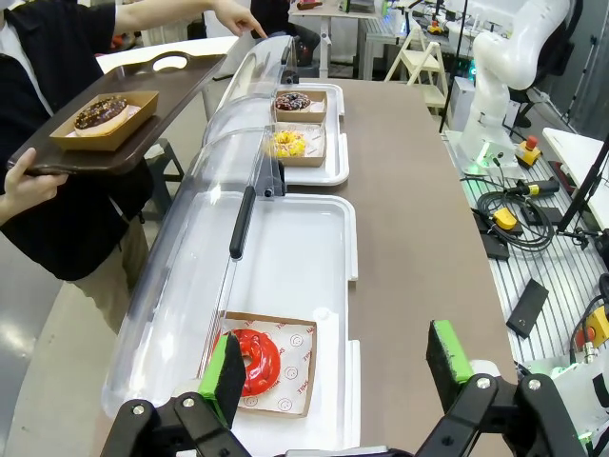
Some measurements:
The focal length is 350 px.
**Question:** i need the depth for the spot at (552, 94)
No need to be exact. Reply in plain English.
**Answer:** The range from the camera to the spot at (552, 94) is 304 centimetres.

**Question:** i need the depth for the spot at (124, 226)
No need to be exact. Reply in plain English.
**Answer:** The range from the camera to the spot at (124, 226) is 76 centimetres.

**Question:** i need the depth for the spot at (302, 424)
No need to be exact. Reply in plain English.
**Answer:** The range from the camera to the spot at (302, 424) is 38 centimetres.

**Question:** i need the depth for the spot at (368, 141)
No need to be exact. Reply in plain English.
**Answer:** The range from the camera to the spot at (368, 141) is 79 centimetres.

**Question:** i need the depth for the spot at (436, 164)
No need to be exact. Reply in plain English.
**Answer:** The range from the camera to the spot at (436, 164) is 74 centimetres.

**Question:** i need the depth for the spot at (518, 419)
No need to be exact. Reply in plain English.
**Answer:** The range from the camera to the spot at (518, 419) is 8 centimetres.

